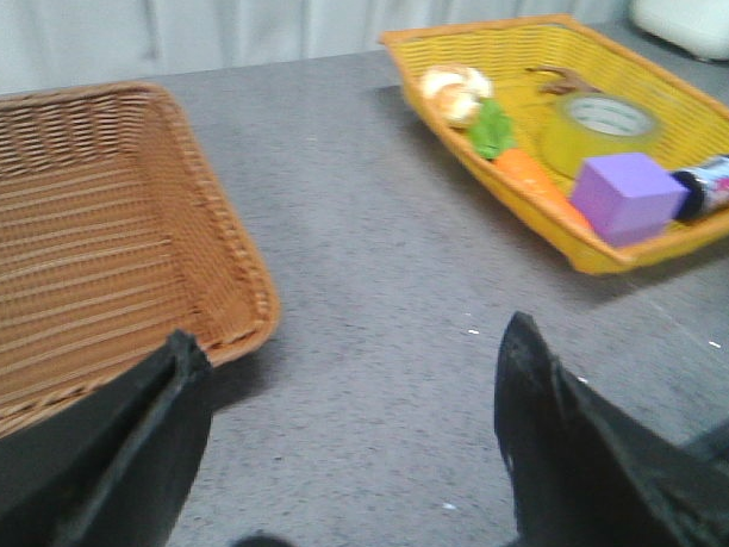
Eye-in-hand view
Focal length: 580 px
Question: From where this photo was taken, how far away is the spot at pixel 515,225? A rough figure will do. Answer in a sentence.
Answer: The spot at pixel 515,225 lies at roughly 21 in from the camera.

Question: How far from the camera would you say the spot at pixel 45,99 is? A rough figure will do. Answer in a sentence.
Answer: In this image, the depth of the spot at pixel 45,99 is roughly 20 in.

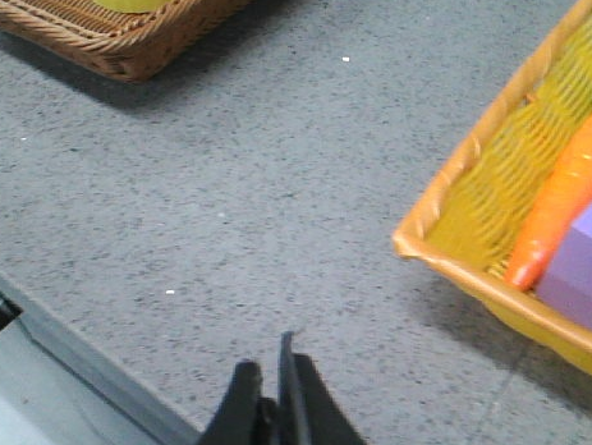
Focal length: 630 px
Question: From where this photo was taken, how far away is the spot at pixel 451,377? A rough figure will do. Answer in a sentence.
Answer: The spot at pixel 451,377 lies at roughly 13 in from the camera.

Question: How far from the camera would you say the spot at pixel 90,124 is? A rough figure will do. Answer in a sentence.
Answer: In this image, the depth of the spot at pixel 90,124 is roughly 18 in.

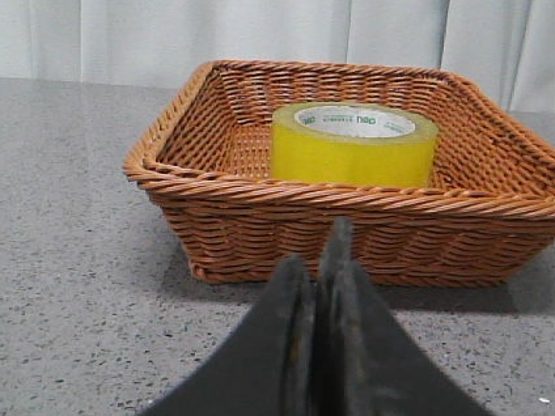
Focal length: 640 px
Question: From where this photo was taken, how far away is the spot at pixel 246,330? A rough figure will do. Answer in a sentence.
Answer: The spot at pixel 246,330 lies at roughly 4 in from the camera.

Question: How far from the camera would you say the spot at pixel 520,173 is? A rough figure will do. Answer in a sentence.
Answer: In this image, the depth of the spot at pixel 520,173 is roughly 15 in.

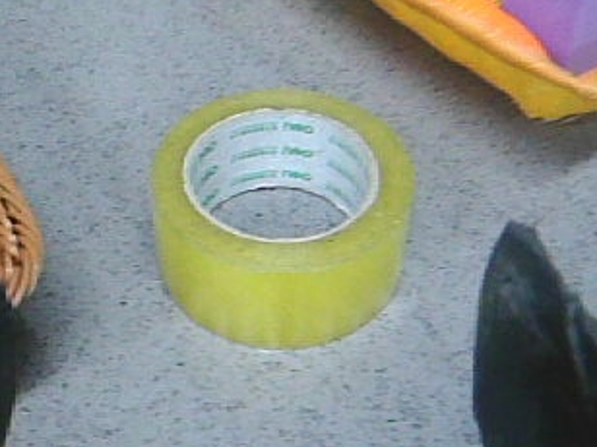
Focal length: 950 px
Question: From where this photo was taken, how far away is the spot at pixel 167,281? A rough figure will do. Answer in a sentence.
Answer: The spot at pixel 167,281 lies at roughly 16 in from the camera.

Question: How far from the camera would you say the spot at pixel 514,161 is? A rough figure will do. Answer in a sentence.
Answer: In this image, the depth of the spot at pixel 514,161 is roughly 19 in.

